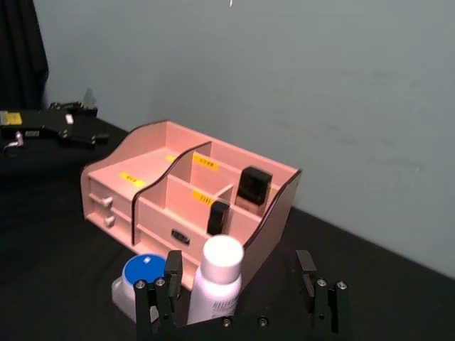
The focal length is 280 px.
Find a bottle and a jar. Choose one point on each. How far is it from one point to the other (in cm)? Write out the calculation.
Bottle: pixel (217, 280), depth ≈ 23.6 cm
Jar: pixel (143, 266), depth ≈ 32.1 cm
Gap across the image ≈ 8.9 cm
Depth gap = 32.1 − 23.6 = 8.5 cm
Total distance = √(gap across the image² + depth gap²) = √(8.9² + 8.5²) = 12.3 cm
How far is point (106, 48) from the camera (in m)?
0.777
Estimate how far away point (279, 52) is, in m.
0.527
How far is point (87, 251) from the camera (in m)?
0.398
